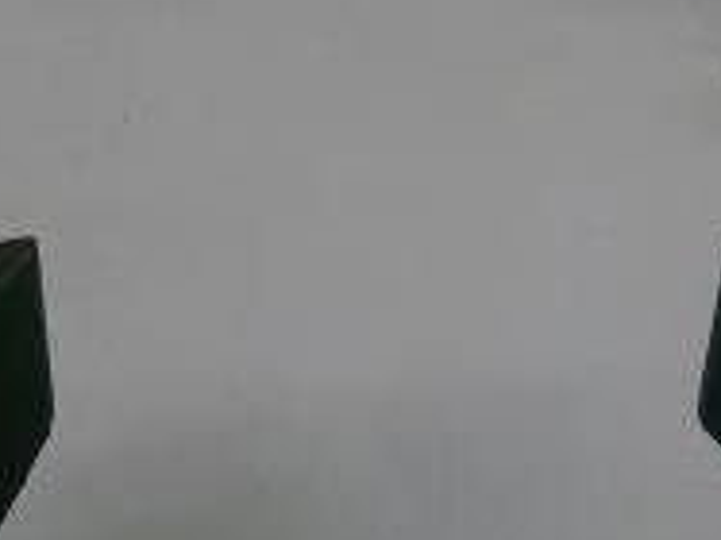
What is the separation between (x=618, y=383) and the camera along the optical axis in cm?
20.3

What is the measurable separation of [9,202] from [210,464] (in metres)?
0.09

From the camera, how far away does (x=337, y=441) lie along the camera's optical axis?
0.592ft

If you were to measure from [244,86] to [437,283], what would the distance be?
0.292 ft

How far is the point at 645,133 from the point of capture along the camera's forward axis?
27.1 cm

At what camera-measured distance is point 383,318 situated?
0.670 feet

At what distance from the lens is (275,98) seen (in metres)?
0.25

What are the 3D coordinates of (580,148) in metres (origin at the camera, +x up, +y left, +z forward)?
(0.037, -0.067, 0.260)

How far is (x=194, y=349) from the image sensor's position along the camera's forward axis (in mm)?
189

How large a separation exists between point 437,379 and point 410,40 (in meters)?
0.14

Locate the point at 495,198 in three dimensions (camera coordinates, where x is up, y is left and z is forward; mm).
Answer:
(20, -38, 239)

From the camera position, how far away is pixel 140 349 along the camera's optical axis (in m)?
0.19

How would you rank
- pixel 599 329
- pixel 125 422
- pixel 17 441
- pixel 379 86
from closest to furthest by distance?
pixel 17 441
pixel 125 422
pixel 599 329
pixel 379 86

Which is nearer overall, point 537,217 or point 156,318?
point 156,318

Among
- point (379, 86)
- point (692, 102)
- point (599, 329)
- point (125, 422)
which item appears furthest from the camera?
point (692, 102)

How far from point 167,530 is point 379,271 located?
0.08m

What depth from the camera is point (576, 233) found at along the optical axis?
23.5 centimetres

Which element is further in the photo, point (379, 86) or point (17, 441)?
point (379, 86)

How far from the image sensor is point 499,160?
0.821 feet

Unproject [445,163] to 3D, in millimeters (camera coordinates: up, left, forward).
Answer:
(31, -24, 246)

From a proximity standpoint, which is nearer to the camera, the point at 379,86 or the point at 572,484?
the point at 572,484

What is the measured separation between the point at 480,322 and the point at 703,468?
0.06 metres

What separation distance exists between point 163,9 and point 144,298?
0.392 ft
